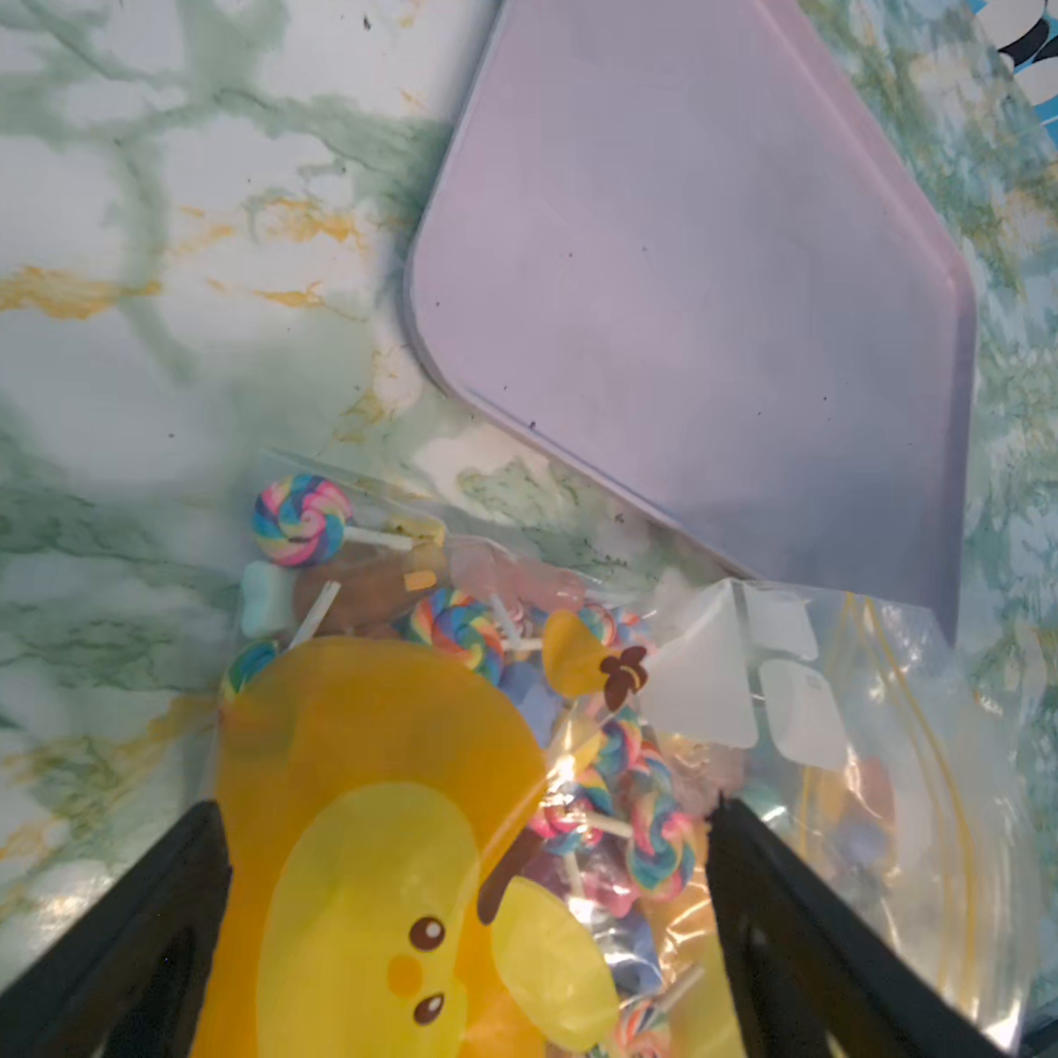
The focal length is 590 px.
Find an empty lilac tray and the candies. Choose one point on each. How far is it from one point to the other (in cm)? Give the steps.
Empty lilac tray: pixel (682, 274), depth ≈ 26.1 cm
Candies: pixel (296, 516), depth ≈ 15.9 cm
Difference across the image ≈ 17.1 cm
Depth difference = 26.1 - 15.9 = 10.2 cm
Total distance = √(difference across the image² + depth difference²) = √(17.1² + 10.2²) = 19.9 cm
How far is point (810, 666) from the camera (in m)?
0.176
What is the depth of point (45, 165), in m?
0.143
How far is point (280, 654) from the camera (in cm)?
14.6
